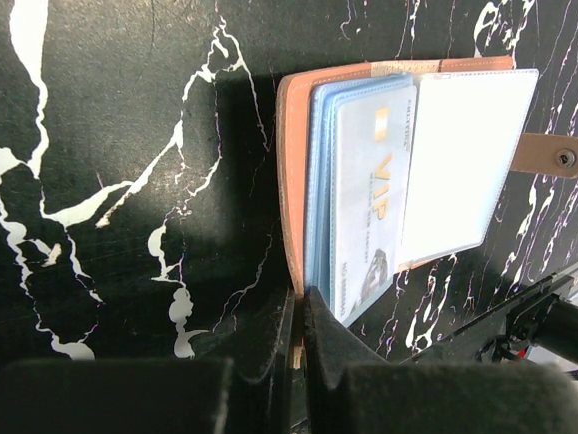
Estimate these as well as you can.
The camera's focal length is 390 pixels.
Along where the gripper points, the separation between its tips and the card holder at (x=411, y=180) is 52 mm.
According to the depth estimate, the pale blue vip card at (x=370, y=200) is 152 mm from the camera.
